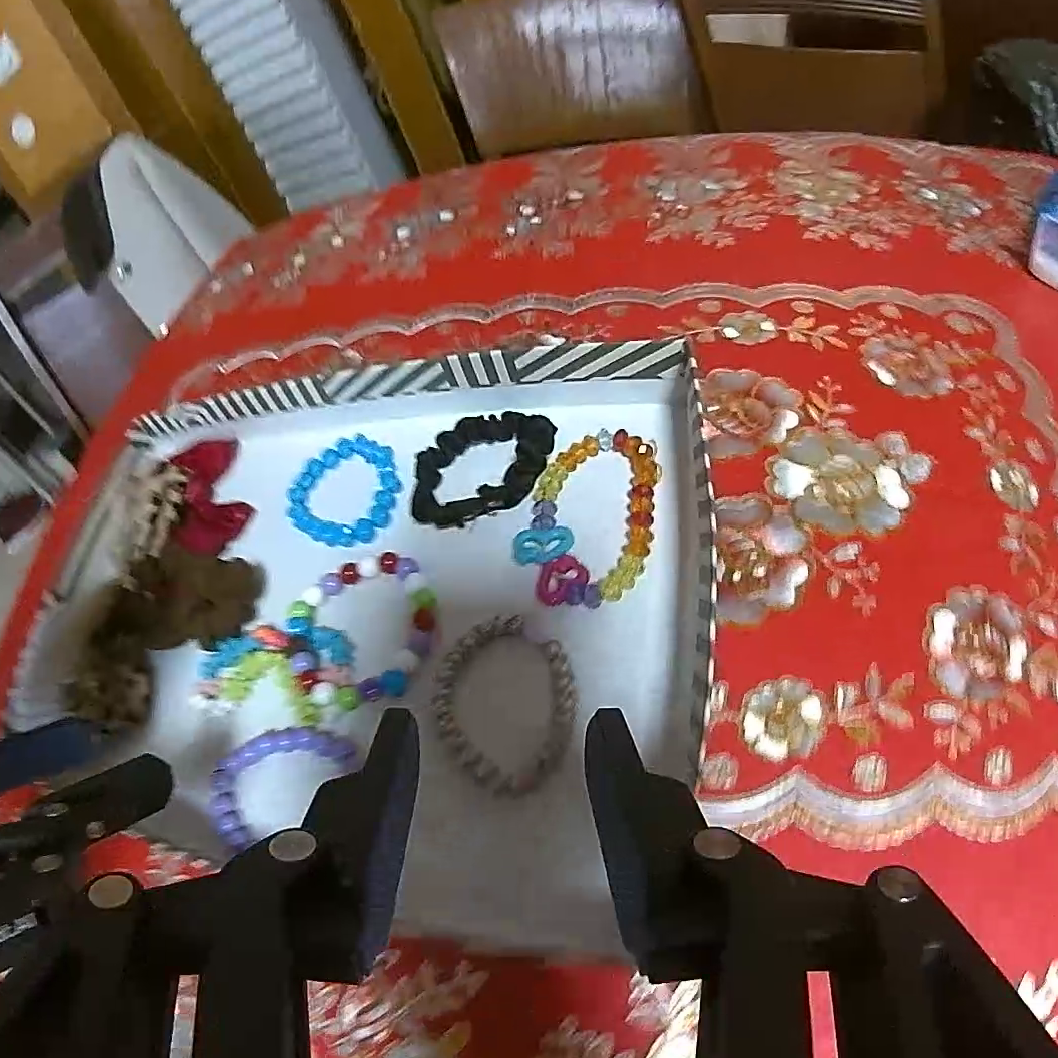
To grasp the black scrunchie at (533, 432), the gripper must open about 0.059 m.
